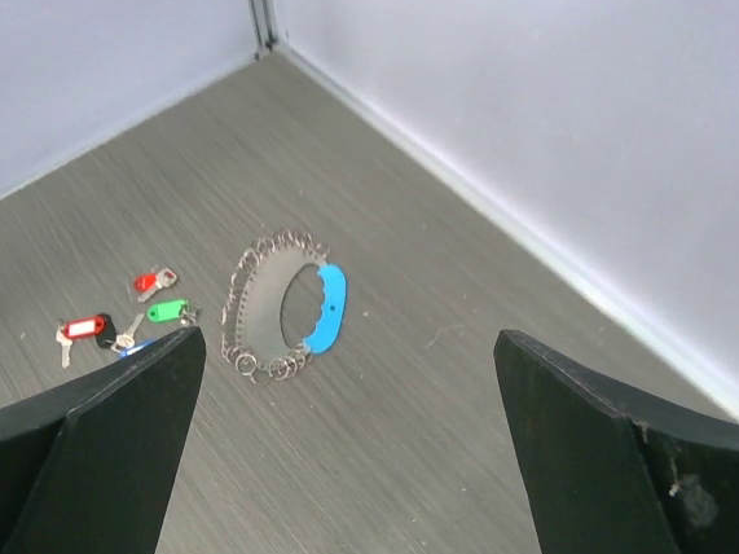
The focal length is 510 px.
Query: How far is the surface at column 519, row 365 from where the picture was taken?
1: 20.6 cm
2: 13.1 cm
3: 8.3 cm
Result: 2: 13.1 cm
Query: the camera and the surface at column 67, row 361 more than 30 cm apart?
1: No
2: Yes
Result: 2: Yes
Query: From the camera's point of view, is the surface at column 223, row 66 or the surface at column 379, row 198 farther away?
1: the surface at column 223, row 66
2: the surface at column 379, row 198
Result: 1: the surface at column 223, row 66
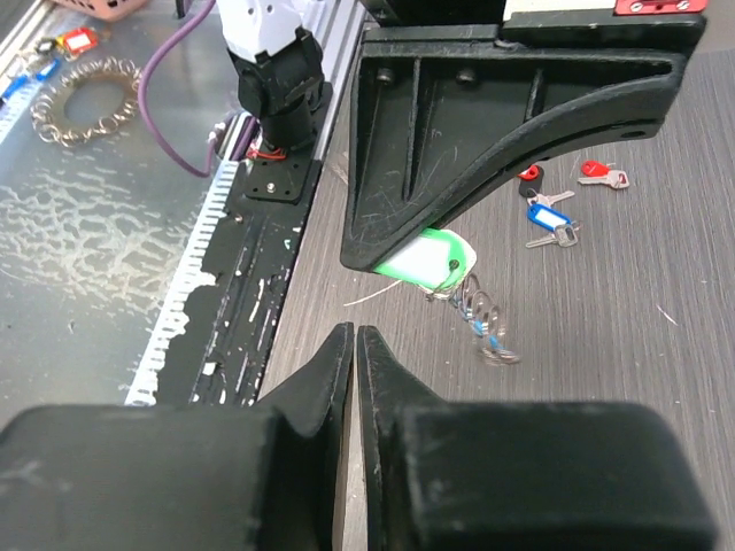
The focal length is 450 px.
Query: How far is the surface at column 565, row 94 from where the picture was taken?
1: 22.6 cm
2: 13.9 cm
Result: 2: 13.9 cm
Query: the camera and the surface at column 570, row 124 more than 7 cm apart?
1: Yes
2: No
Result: 1: Yes
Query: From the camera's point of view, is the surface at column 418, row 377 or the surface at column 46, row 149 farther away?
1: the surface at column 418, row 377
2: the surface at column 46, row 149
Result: 2: the surface at column 46, row 149
